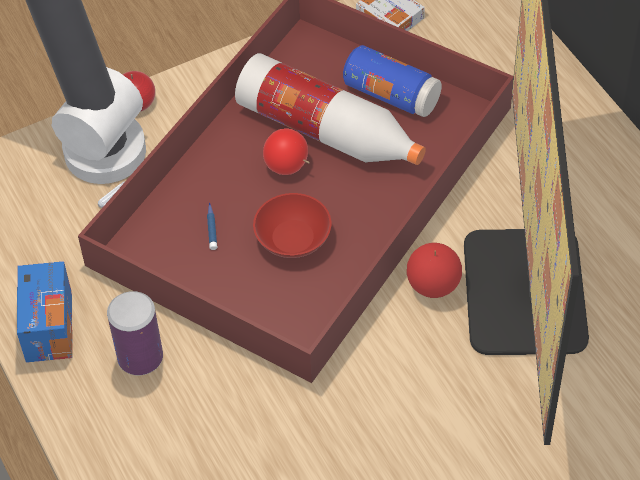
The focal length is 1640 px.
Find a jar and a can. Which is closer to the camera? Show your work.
Jar: pixel (391, 81), depth ≈ 257.9 cm
Can: pixel (135, 333), depth ≈ 225.1 cm
Compare the depths: 225.1 < 257.9
Answer: can
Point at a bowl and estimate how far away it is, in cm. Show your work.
Location: (292, 225)
Edges: (253, 225), (330, 225)
Span in the image = 330 - 253 = 77 px
Physical span ≈ 11.5 cm
Depth = focal length · physical span / span in the image = 1640 · 11.5 / 77 = 244.9 cm
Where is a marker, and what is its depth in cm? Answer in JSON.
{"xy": [211, 228], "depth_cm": 247.7}
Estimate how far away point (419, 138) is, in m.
2.59
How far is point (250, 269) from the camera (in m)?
2.44
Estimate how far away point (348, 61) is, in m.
2.61
